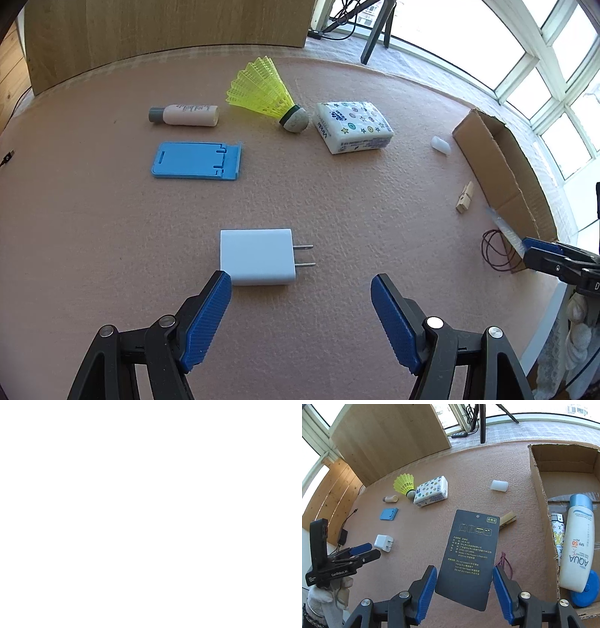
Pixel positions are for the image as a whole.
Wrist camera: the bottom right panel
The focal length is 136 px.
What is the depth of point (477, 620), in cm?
16.2
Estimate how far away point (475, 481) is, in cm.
27.3
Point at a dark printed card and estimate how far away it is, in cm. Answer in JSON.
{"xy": [472, 548], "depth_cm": 11.7}
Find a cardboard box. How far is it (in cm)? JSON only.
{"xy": [540, 486], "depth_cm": 15.0}
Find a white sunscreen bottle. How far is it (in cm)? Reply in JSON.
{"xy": [577, 544], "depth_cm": 11.8}
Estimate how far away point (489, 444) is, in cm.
31.5
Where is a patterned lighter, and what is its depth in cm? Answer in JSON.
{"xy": [557, 535], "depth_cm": 15.3}
